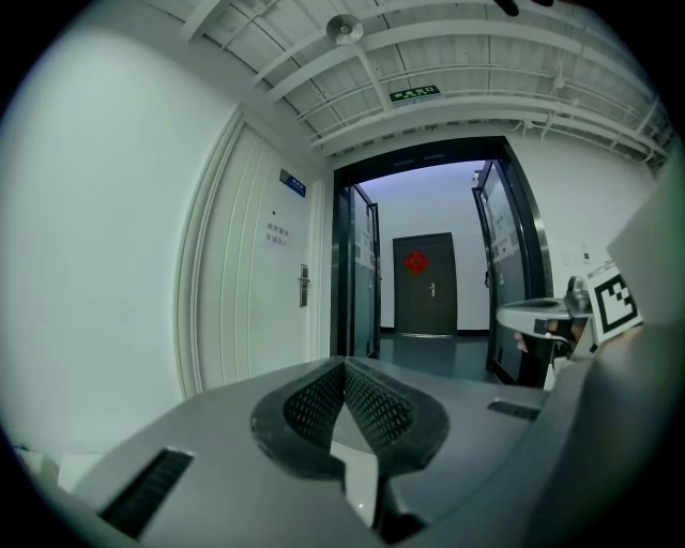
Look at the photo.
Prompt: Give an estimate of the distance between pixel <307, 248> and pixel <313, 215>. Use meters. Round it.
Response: My estimate is 0.29 meters.

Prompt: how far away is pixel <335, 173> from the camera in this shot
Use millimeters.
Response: The camera is 1576 millimeters from pixel <335, 173>.

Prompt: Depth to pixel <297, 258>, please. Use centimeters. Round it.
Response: Roughly 108 centimeters from the viewpoint.

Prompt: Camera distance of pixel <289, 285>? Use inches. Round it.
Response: 40 inches from the camera.

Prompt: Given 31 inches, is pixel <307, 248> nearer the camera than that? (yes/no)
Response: no

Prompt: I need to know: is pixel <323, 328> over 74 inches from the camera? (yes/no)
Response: no

